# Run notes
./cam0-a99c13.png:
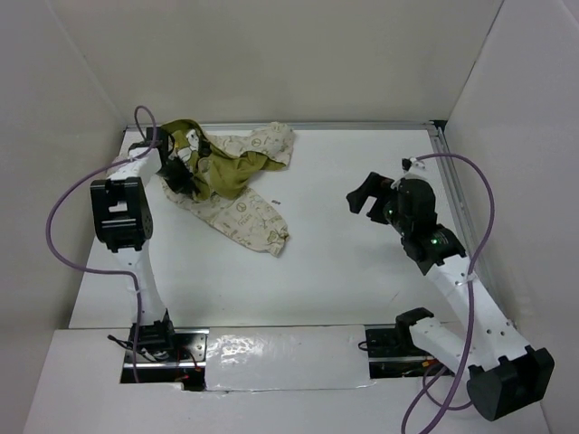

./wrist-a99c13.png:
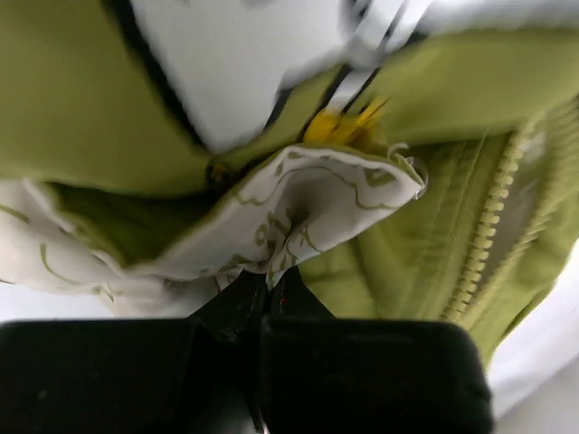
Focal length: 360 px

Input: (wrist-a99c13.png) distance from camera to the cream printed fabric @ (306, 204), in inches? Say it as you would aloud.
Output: Five inches.
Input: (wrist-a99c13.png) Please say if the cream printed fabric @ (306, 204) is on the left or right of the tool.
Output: Right.
